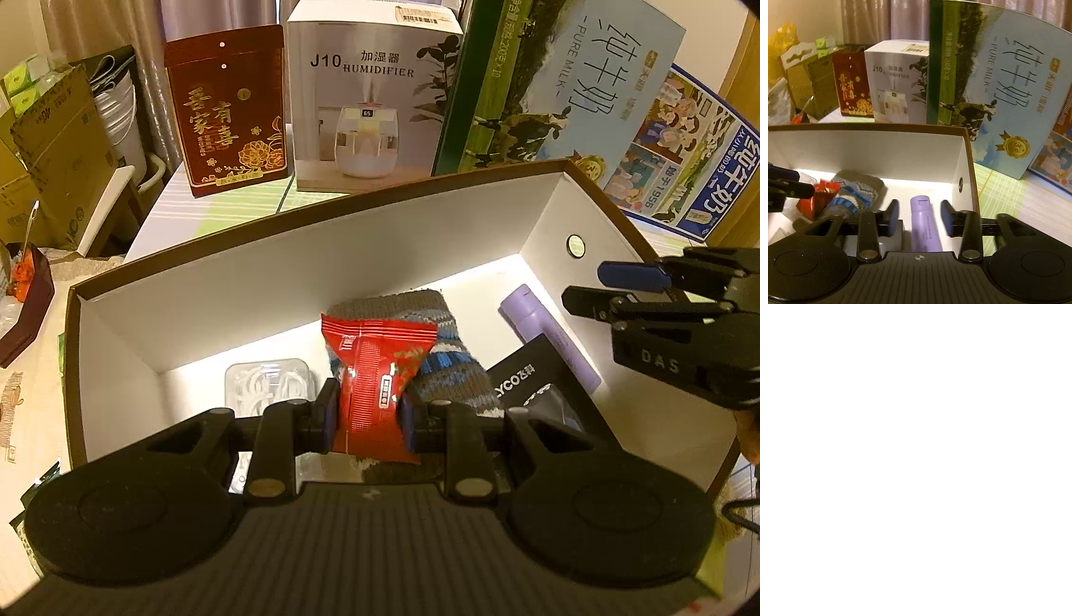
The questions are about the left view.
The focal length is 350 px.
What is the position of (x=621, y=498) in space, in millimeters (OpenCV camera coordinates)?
(47, 37, 46)

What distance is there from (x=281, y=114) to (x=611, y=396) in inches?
15.22

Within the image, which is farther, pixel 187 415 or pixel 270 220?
pixel 187 415

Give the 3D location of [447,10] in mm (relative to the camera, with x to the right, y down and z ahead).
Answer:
(64, -249, 222)

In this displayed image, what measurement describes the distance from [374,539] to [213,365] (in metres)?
0.22

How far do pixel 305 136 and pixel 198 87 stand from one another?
10.9 cm

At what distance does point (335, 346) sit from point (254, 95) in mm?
245

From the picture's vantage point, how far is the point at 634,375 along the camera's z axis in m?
0.22

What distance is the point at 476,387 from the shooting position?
183 mm

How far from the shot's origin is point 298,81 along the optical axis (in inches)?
9.46

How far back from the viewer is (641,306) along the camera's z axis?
133mm

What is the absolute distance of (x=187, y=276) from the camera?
0.17m

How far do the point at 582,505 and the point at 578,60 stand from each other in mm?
308

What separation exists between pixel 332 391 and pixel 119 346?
147mm

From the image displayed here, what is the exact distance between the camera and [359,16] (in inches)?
7.97

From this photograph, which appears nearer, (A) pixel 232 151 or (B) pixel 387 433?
(B) pixel 387 433

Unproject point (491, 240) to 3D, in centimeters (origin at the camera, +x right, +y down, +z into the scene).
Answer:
(9.8, -4.9, 27.3)

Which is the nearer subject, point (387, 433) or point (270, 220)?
point (387, 433)

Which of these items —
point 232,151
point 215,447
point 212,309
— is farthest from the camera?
point 232,151

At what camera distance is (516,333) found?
0.27 metres

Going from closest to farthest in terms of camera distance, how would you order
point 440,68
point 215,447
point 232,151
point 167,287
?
point 215,447 → point 167,287 → point 440,68 → point 232,151

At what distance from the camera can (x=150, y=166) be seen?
1137mm

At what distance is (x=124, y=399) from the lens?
161mm
